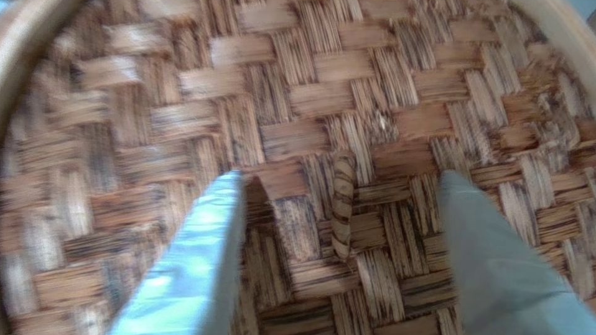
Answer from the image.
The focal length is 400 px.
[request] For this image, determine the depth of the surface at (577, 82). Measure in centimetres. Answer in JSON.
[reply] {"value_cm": 17.6}
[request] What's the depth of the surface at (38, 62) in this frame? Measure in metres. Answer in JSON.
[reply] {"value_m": 0.152}
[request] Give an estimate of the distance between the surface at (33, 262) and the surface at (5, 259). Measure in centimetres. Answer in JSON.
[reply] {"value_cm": 0.9}
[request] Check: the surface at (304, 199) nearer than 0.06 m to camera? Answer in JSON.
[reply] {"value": false}
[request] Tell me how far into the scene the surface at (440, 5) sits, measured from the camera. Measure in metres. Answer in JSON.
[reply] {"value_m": 0.172}
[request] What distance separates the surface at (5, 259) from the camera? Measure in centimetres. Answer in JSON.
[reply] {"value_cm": 14.0}
